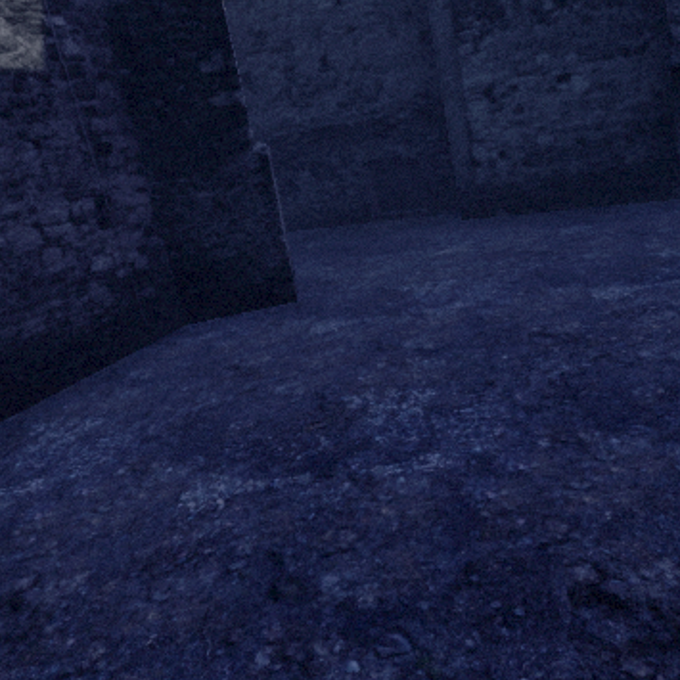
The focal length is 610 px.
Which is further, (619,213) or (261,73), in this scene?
(261,73)

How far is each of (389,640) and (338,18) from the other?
1263 cm

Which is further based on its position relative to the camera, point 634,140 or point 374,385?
point 634,140

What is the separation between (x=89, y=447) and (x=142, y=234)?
3481 millimetres

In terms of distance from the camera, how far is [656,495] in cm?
360

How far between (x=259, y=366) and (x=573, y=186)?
7.35 meters

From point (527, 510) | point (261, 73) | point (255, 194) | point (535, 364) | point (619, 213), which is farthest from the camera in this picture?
point (261, 73)

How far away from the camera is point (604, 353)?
5370 millimetres

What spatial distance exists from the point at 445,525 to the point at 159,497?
2.18 metres

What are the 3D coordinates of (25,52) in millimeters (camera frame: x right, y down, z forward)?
(-3647, -3354, 6806)

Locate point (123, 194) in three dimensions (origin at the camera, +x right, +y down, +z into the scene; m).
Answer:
(-2.87, -1.97, 8.04)

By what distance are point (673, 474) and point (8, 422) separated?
6345 millimetres

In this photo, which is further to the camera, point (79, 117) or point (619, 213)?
point (619, 213)

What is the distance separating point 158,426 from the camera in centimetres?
596

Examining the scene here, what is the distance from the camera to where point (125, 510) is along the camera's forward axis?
15.4 feet

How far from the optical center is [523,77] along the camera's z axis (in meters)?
10.6

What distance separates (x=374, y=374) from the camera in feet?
19.7

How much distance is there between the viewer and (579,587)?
3.14 m

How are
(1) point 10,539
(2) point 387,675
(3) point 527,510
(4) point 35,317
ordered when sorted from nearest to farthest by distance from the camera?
(2) point 387,675 < (3) point 527,510 < (1) point 10,539 < (4) point 35,317

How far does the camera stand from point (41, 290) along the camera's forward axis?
7196 millimetres

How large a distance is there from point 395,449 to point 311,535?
0.99 metres

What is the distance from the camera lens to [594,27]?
31.8 feet

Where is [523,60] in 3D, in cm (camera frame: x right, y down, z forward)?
(338, -513, 1046)
